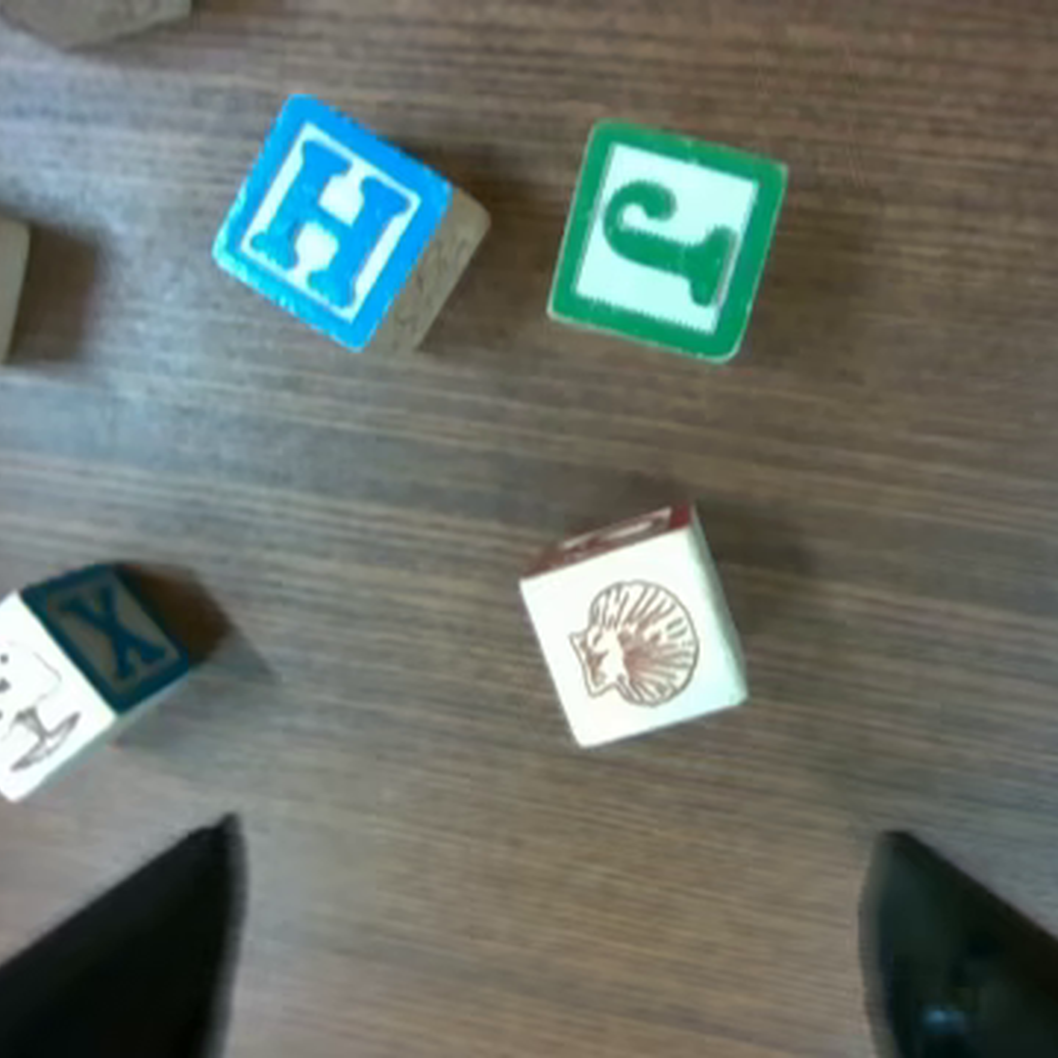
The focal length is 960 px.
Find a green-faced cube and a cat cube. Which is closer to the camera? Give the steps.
Green-faced cube: pixel (677, 195), depth ≈ 14.2 cm
Cat cube: pixel (66, 665), depth ≈ 16.9 cm
Compare the depths: 14.2 < 16.9
Closer: green-faced cube
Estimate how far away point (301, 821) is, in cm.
20.2
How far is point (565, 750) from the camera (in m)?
0.191
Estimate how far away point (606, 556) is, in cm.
15.3
